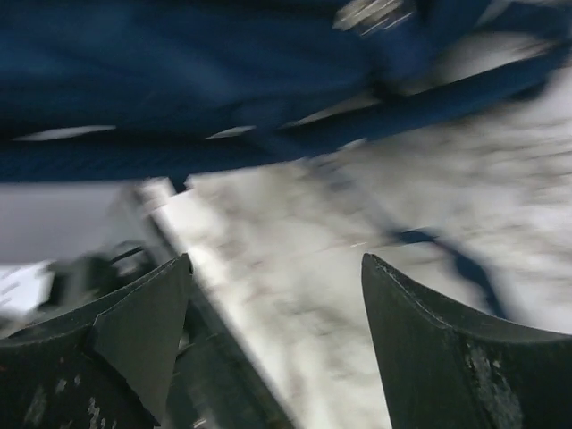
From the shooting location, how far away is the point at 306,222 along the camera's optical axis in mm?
379

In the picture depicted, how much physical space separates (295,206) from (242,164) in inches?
6.92

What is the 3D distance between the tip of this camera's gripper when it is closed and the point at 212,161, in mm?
92

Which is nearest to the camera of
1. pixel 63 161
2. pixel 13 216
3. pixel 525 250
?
pixel 63 161

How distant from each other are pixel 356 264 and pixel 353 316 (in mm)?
47

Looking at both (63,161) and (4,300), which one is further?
(4,300)

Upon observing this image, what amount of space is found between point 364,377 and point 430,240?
129mm

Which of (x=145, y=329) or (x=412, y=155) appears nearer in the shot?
(x=145, y=329)

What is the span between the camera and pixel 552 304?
0.23m

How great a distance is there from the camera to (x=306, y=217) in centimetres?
38.0

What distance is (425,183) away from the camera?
303 millimetres

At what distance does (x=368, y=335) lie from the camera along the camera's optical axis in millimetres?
303

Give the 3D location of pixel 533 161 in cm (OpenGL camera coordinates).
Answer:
(18.0, 4.1, -25.5)

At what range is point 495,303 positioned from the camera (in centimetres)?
24.8

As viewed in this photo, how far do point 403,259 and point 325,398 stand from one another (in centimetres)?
14.3

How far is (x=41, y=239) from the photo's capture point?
657 mm

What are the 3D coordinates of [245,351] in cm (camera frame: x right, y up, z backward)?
(-4.8, -15.0, -38.9)

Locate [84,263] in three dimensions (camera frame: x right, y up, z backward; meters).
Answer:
(-0.246, -0.055, -0.418)

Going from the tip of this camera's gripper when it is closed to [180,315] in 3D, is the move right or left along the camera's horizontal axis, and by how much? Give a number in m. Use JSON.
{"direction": "left", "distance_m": 0.035}

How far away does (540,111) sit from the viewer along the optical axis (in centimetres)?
26.0

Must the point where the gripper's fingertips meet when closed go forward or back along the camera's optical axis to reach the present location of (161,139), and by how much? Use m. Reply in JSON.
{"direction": "forward", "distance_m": 0.048}

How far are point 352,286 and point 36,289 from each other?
35.5 cm

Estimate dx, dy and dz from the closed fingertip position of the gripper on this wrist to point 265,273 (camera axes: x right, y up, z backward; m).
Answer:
(-0.020, -0.044, -0.249)

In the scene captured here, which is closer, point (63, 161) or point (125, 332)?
point (125, 332)

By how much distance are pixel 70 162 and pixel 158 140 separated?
1.81 inches

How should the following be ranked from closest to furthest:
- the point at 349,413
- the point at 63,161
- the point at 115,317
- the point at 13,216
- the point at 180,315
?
the point at 115,317 → the point at 180,315 → the point at 63,161 → the point at 349,413 → the point at 13,216

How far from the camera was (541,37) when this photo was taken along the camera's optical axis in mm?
268
